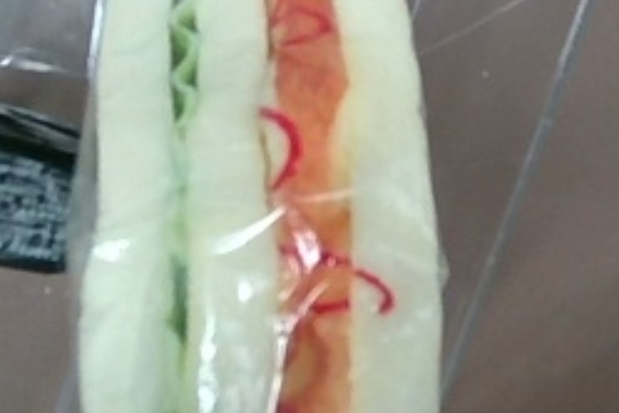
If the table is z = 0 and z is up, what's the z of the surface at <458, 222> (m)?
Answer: It's 0.000 m up.
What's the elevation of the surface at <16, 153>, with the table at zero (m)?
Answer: Its height is 0.138 m.
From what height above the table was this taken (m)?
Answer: It's 0.338 m up.
